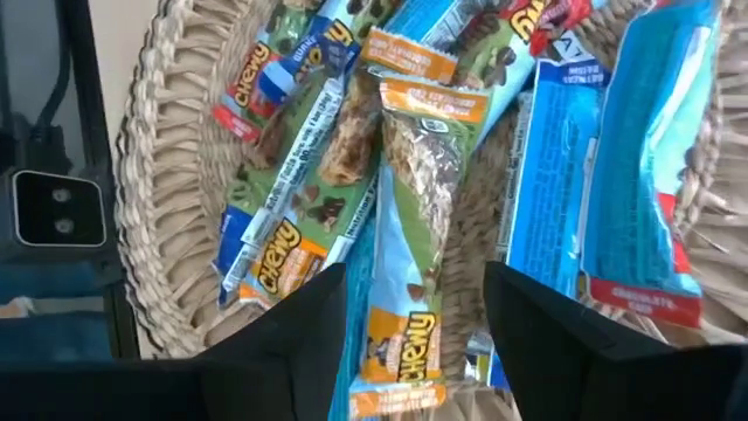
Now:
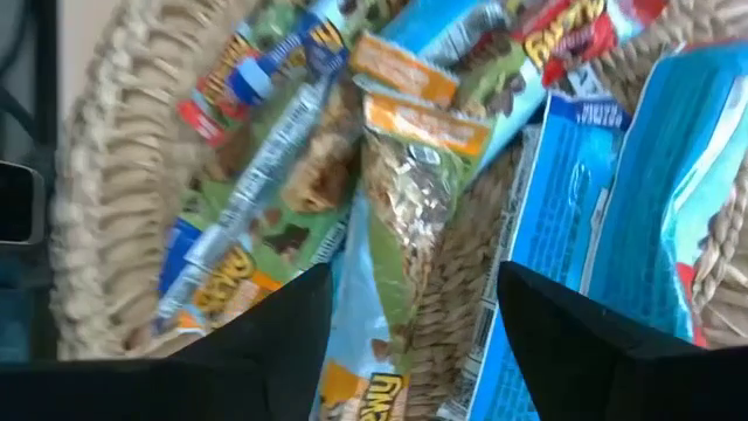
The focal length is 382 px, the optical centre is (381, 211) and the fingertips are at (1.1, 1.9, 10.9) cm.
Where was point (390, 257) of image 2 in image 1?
[414, 214]
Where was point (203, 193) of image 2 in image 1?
[249, 182]
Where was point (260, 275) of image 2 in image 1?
[306, 242]
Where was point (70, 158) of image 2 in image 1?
[125, 169]
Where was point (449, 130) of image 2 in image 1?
[453, 103]
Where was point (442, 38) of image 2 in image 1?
[439, 24]
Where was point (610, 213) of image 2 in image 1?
[599, 158]
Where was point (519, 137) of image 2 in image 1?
[515, 103]
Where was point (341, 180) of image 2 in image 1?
[367, 155]
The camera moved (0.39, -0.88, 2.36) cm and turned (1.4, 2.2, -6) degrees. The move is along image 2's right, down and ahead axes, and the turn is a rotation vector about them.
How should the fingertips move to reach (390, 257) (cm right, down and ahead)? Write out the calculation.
Match in image 1: (414, 214)
Lens distortion: small
Corrected for the turn = (414, 214) rotated by (-1.4, -2.2, 6) degrees = (398, 226)
Disparity in y = 226 − 257 = -31 px
Pixels from centre = 226 − 211 = 15 px
Depth = (focal length × move down − pixels from centre × move ahead) / disparity = (382 × (-0.88) − 15 × 2.36) / (-31) = (-336.16 − 35.4) / (-31) = -371.56 / (-31) = 12.0 cm
Right of the camera = (x − centre x) × depth / focal length = (390 − 381) × 12.0 / 382 = 0.3 cm
Down from the camera = (y − centre y) × depth / focal length = (257 − 211) × 12.0 / 382 = 1.4 cm
From the fingertips = (right, down, depth) − fingertips = (0.3, 1.4, 12.0) − (1.1, 1.9, 10.9) = (-0.8, -0.5, 1.1) cm
Would the fingertips close on that exact spot? maybe
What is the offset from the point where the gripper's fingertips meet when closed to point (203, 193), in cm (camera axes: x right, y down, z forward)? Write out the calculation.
Match in image 1: (249, 182)
Lens distortion: small
Corrected for the turn = (249, 182) rotated by (-1.4, -2.2, 6) degrees = (236, 176)
Disparity in x = 236 − 203 = 33 px
Pixels from centre = 236 − 381 = -145 px
Depth = (focal length × move right − pixels from centre × move ahead) / disparity = (382 × 0.39 − (-145) × 2.36) / 33 = (148.98 − (-342.2)) / 33 = 491.18 / 33 = 14.9 cm
Right of the camera = (x − centre x) × depth / focal length = (203 − 381) × 14.9 / 382 = -6.9 cm
Down from the camera = (y − centre y) × depth / focal length = (193 − 211) × 14.9 / 382 = -0.7 cm
From the fingertips = (right, down, depth) − fingertips = (-6.9, -0.7, 14.9) − (1.1, 1.9, 10.9) = (-8.0, -2.6, 4.0) cm
Would the fingertips close on that exact spot? no
